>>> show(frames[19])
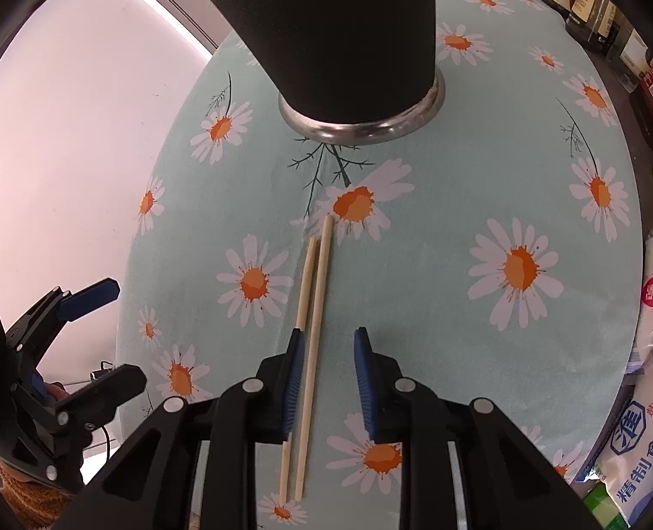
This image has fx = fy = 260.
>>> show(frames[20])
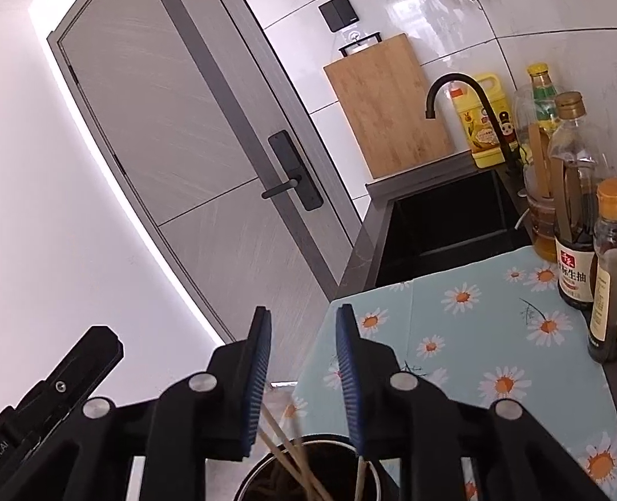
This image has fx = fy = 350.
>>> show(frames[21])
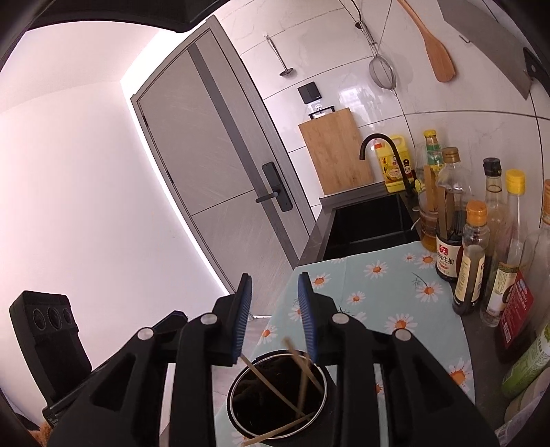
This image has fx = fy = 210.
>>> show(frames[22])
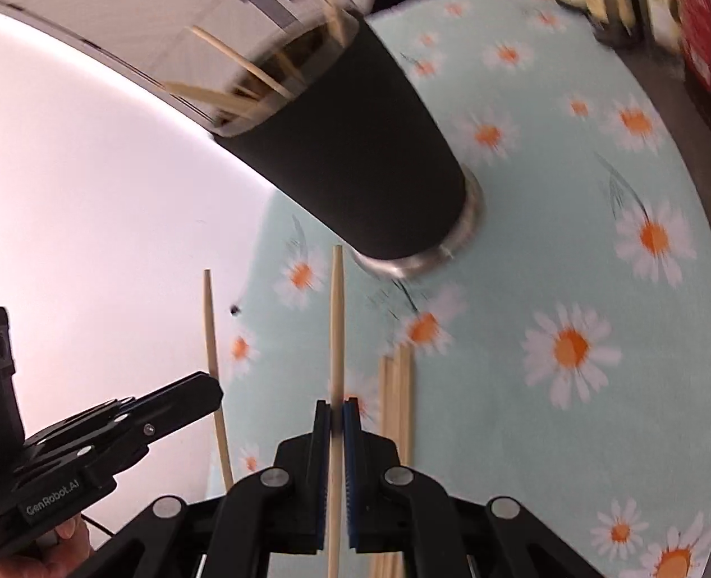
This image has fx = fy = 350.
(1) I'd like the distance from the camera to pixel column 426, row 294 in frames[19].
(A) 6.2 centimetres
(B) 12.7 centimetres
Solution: (B)
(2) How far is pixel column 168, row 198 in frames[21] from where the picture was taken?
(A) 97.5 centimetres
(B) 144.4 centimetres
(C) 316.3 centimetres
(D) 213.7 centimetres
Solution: (B)
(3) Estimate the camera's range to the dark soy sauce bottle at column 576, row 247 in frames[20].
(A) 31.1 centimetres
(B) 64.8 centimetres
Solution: (A)
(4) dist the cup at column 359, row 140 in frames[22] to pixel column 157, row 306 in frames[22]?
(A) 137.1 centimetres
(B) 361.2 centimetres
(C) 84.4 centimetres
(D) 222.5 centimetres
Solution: (A)
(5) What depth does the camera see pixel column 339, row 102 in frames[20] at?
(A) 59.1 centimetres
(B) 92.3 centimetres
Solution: (B)
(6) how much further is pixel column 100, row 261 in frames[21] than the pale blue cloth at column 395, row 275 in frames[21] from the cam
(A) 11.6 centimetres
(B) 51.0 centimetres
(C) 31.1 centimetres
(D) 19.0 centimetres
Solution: (B)
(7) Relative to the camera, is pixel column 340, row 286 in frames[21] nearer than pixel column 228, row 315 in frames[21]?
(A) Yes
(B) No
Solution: (B)
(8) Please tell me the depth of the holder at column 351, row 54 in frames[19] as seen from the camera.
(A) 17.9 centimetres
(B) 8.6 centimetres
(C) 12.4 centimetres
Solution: (B)
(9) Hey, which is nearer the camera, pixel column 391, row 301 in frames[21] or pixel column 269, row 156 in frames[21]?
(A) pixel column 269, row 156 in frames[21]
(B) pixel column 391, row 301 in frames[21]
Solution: (B)
